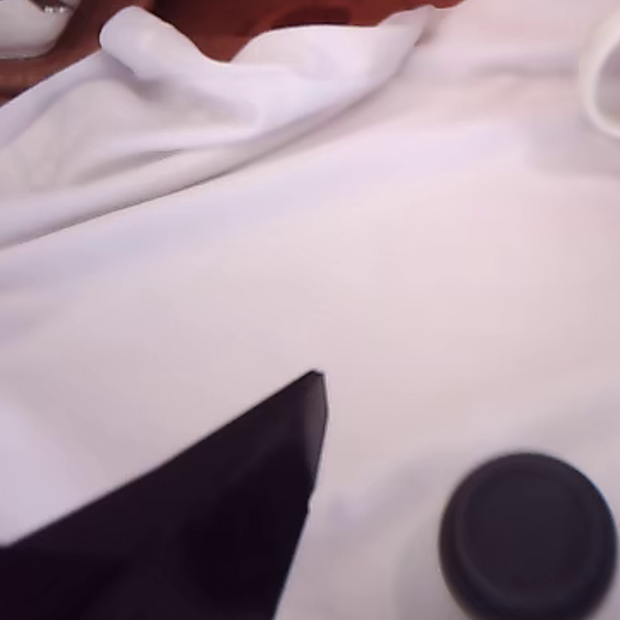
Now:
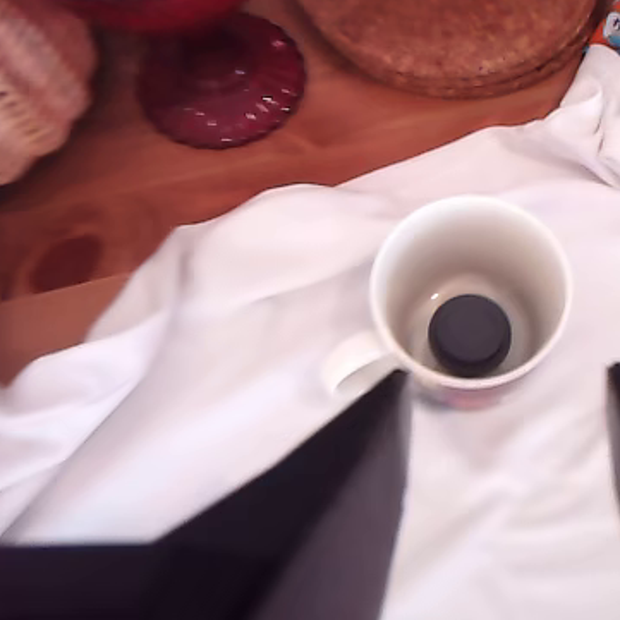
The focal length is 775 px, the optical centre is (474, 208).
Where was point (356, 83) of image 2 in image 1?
out of view
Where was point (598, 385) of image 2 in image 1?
out of view
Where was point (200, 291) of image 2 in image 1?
[443, 43]
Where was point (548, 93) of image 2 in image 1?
out of view
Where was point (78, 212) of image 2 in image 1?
out of view
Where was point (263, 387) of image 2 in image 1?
[491, 134]
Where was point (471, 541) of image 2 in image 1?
out of view
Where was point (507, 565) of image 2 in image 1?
out of view
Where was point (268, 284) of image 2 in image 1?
[519, 50]
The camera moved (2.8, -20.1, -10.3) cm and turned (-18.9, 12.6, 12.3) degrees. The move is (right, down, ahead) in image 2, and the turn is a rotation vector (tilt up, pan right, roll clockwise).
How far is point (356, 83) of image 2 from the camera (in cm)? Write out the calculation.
In image 1: out of view, so can't triangulate
Estimated depth ≈ 45.5 cm
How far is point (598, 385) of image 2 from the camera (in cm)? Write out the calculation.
In image 1: out of view, so can't triangulate
Estimated depth ≈ 38.0 cm
